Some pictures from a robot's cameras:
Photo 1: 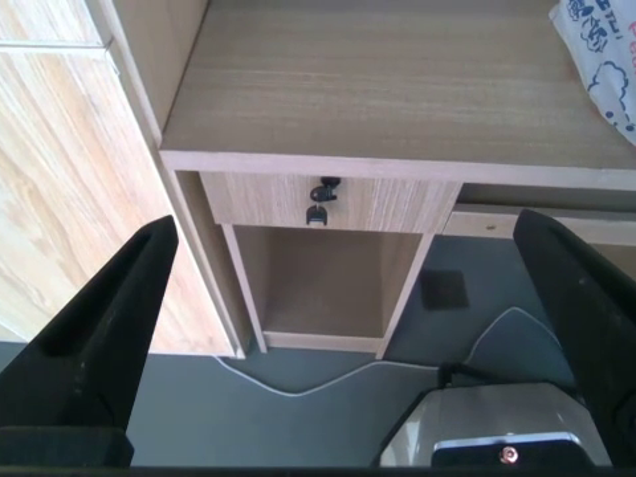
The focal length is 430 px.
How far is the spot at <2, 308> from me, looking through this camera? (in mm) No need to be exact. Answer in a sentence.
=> The camera is 828 mm from the spot at <2, 308>.
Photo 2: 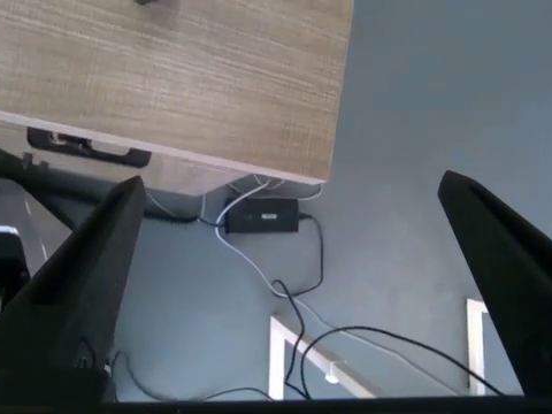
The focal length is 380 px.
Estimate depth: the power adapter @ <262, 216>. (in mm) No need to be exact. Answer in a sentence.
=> That's 1050 mm.
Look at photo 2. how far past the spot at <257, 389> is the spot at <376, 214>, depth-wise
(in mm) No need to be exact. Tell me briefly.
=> 179 mm, approximately.
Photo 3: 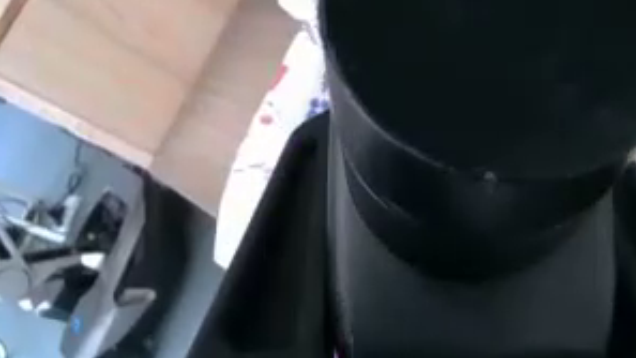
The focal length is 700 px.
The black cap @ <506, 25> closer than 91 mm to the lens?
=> yes
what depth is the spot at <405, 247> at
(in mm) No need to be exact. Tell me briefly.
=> Roughly 79 mm.
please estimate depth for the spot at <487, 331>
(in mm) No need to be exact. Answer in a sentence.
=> The depth is 83 mm.
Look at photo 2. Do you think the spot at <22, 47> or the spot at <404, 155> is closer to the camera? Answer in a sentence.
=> The closer one is the spot at <22, 47>.
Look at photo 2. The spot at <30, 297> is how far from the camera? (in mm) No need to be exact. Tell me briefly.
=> 73 mm, roughly.
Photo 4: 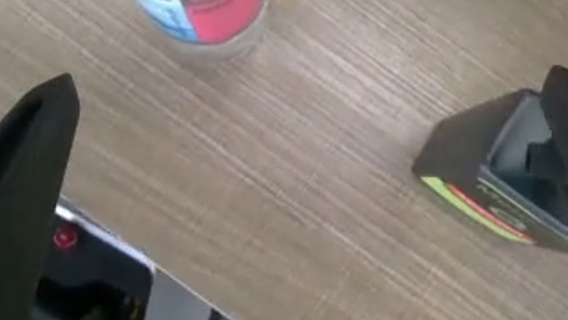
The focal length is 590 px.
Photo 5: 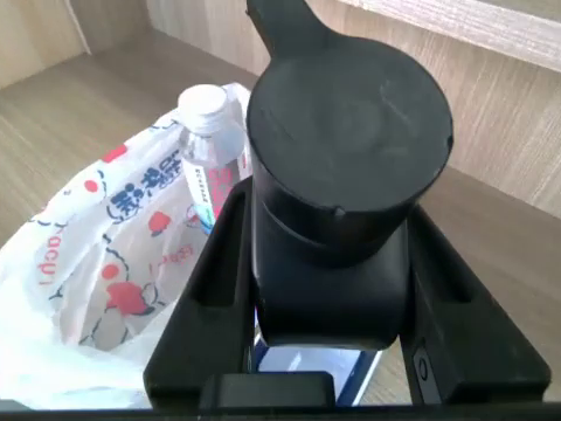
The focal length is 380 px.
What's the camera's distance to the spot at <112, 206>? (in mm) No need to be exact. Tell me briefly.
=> Looks like 380 mm.
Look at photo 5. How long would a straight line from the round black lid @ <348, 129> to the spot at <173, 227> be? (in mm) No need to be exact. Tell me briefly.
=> About 418 mm, straight-line.
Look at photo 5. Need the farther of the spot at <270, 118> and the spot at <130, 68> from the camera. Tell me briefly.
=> The spot at <130, 68>.
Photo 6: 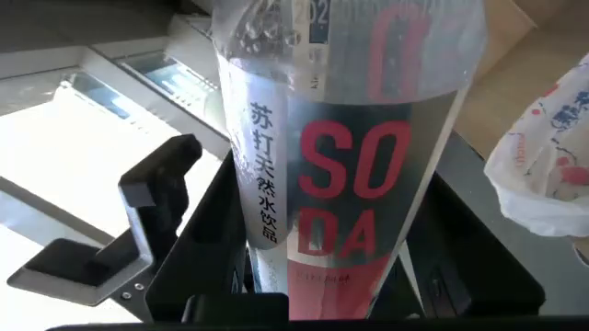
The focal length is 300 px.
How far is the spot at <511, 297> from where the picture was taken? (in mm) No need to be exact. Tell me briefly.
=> 64 mm, roughly.
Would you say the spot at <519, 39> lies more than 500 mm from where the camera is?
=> yes
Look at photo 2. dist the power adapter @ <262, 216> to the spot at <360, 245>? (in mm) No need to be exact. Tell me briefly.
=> Somewhere around 345 mm.
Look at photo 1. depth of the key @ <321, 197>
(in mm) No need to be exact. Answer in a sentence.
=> The camera is 483 mm from the key @ <321, 197>.
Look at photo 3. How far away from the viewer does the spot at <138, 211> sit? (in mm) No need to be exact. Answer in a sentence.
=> It's 2199 mm away.
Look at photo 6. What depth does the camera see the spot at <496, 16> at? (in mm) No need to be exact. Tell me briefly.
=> Depth: 831 mm.
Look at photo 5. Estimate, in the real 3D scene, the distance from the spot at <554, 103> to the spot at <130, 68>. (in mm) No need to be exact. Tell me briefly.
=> Estimated: 664 mm.
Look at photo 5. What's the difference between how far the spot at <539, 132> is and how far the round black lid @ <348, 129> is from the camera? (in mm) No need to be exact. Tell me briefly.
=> 364 mm, approximately.
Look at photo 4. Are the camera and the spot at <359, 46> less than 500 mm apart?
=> yes
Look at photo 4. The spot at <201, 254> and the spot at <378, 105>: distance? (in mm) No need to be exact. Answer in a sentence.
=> It's about 117 mm.
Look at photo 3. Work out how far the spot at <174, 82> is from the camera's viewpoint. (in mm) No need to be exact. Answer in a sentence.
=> The spot at <174, 82> sits about 1049 mm away.
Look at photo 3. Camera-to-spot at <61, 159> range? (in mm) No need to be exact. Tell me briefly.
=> 3312 mm from the camera.
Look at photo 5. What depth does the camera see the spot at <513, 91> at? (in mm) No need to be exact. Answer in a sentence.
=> Its depth is about 417 mm.
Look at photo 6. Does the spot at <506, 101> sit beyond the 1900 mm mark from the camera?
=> no
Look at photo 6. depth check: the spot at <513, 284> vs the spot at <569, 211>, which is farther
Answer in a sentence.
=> It's the spot at <569, 211>.
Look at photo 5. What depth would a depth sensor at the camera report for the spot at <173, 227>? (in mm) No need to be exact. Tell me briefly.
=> Maybe 454 mm.
